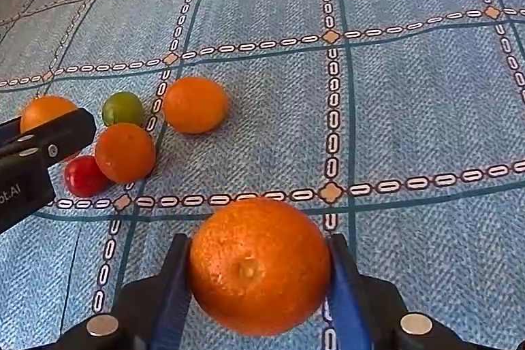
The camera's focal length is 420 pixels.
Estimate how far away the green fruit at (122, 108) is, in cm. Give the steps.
Real size ~ 3.1 cm
Edges: (101, 108), (145, 110)
Size in pixels = sqrt((145 - 101)**2 + (110 - 108)**2) = 44 px
Depth = focal length * real size / size in pixels = 420 * 3.1 / 44 = 29.6 cm
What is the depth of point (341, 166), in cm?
23.3
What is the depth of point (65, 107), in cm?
20.9
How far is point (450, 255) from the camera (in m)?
0.185
